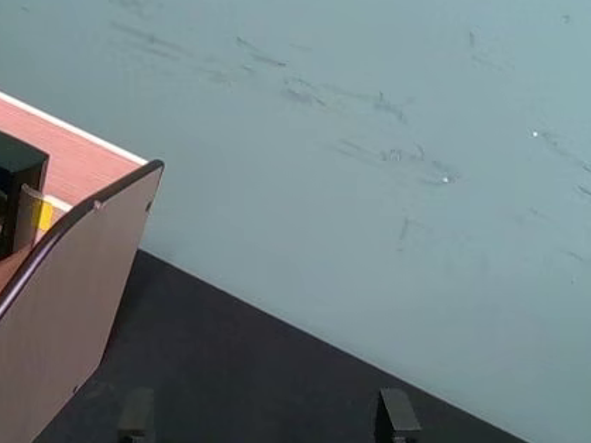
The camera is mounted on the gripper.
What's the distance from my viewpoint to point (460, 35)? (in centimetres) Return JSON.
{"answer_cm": 37.1}
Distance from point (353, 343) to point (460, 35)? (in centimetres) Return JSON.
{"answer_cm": 24.4}
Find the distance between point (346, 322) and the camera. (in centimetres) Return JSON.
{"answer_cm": 45.5}
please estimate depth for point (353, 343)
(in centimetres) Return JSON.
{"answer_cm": 46.0}
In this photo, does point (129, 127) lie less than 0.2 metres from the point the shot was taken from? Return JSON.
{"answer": false}
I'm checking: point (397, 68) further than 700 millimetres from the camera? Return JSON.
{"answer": false}
